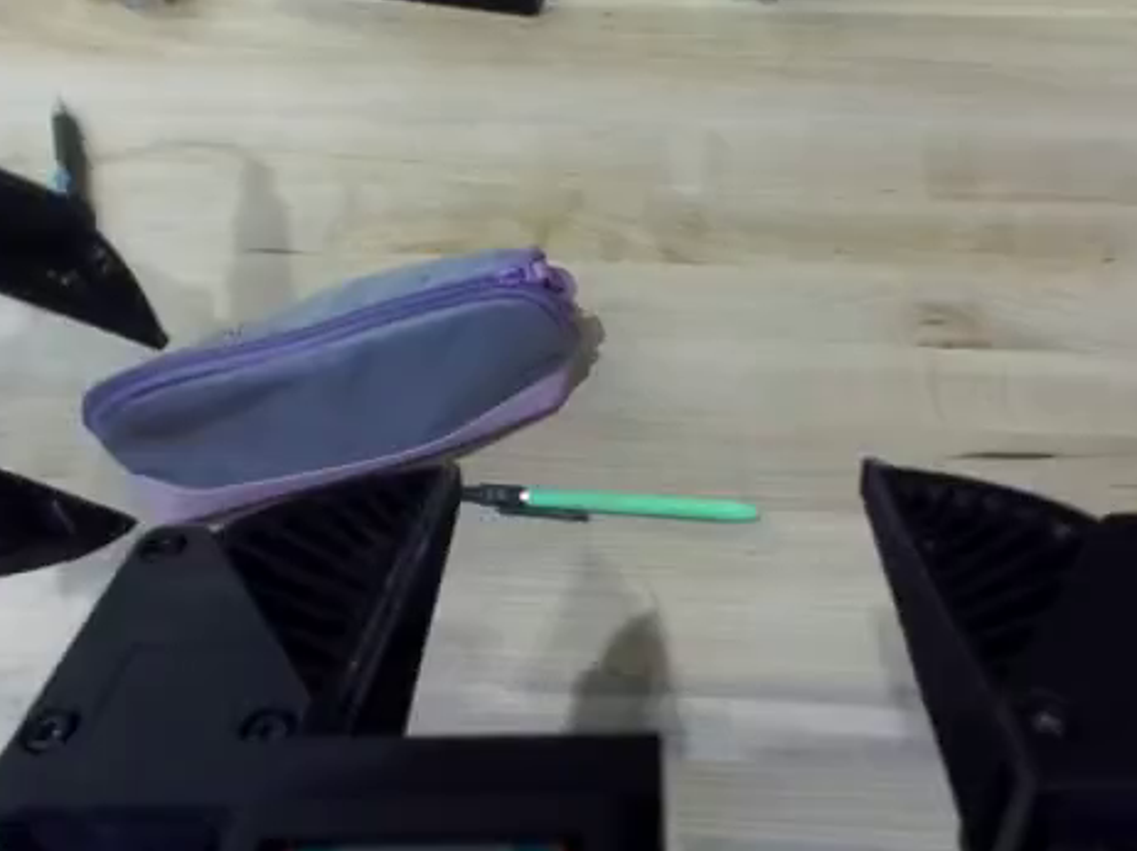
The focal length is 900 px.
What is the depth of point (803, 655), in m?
0.415
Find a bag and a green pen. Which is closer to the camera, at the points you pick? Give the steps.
Bag: at (417, 362), depth ≈ 39.1 cm
Green pen: at (515, 500), depth ≈ 43.7 cm
Depths: 39.1 < 43.7
Answer: bag
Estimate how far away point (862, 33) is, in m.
0.551
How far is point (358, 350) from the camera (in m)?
0.379
